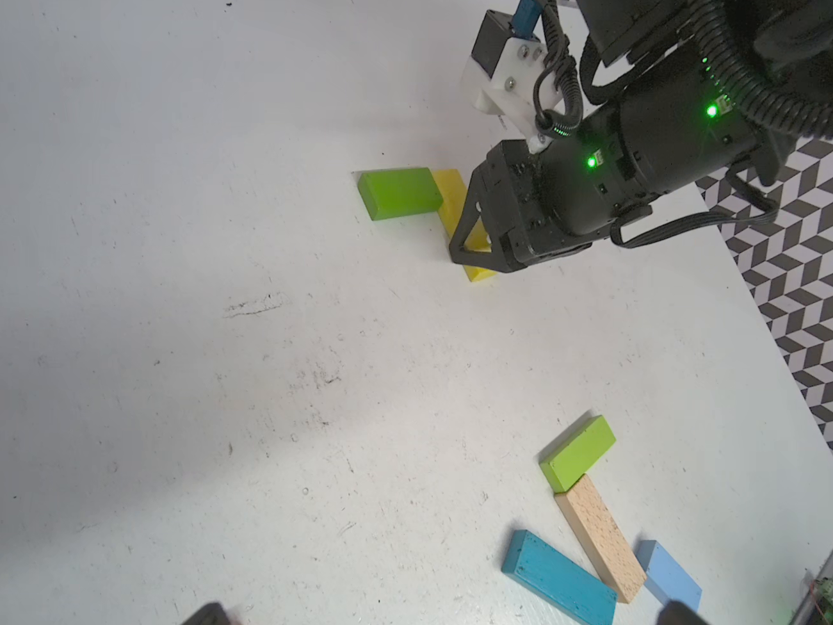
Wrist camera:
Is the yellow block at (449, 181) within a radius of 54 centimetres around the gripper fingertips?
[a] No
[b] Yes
[b] Yes
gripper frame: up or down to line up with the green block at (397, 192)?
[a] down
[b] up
[b] up
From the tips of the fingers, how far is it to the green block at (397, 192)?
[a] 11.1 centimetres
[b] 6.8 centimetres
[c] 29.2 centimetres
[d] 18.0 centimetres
[c] 29.2 centimetres
